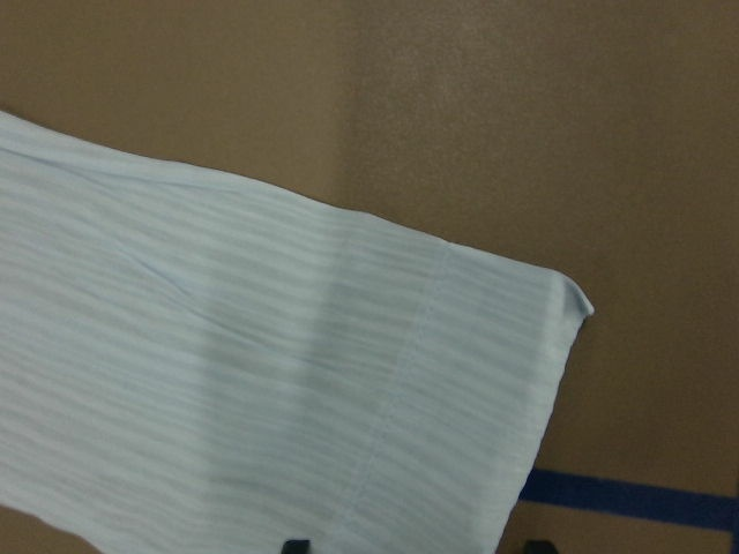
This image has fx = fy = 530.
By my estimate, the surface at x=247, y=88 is 16.9 centimetres from the camera.
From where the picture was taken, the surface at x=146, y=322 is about 16.7 centimetres away.
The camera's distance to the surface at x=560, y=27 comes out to 16.3 centimetres.
